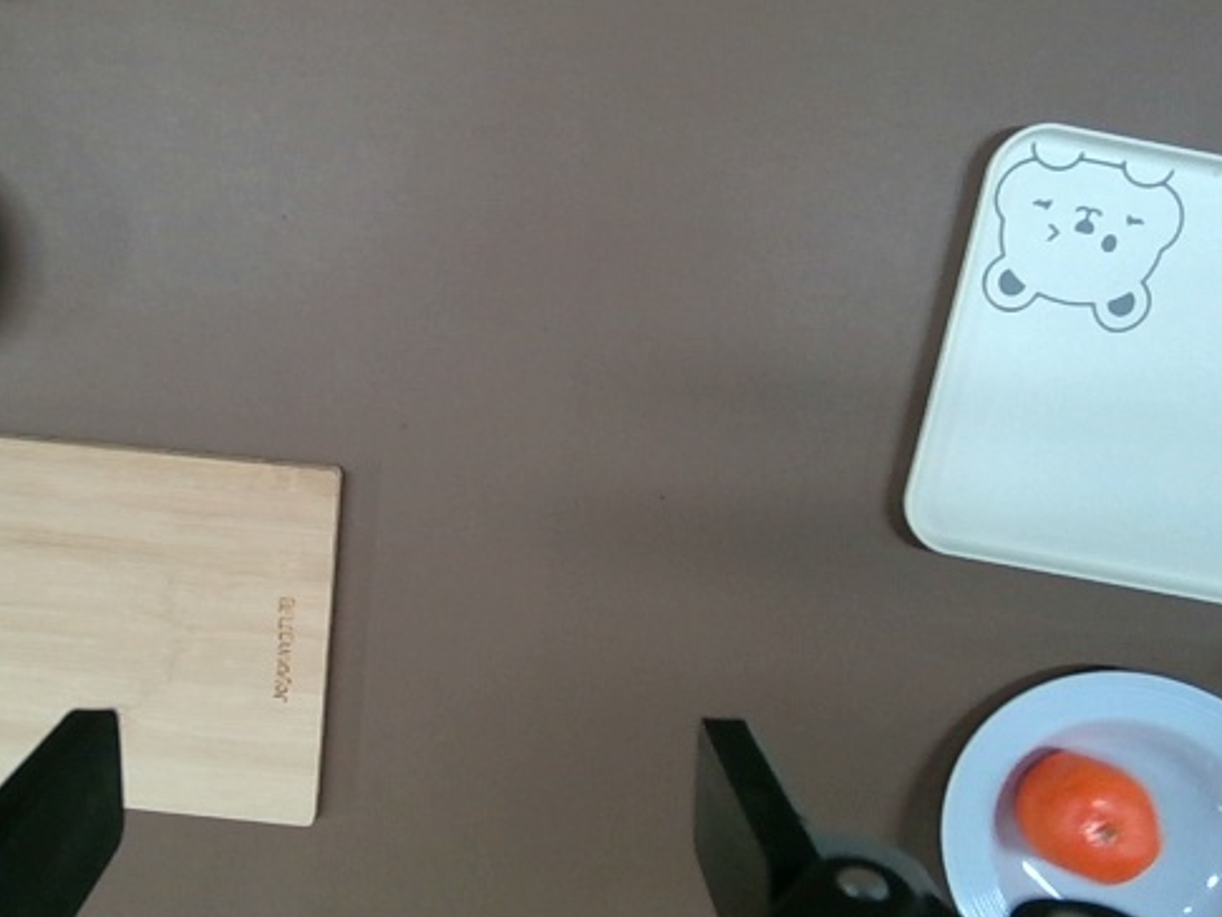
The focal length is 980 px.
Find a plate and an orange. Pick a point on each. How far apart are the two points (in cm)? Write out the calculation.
Plate: at (1195, 746), depth ≈ 61.6 cm
Orange: at (1087, 814), depth ≈ 59.9 cm
Gap in the image plane ≈ 8.8 cm
Depth gap = 61.6 - 59.9 = 1.7 cm
Straight-line distance = sqrt(gap in the image plane^2 + depth gap^2) = sqrt(8.8^2 + 1.7^2) = 9.0 cm
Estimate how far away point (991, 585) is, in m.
0.619
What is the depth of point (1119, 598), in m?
0.620
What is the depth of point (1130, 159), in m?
0.574
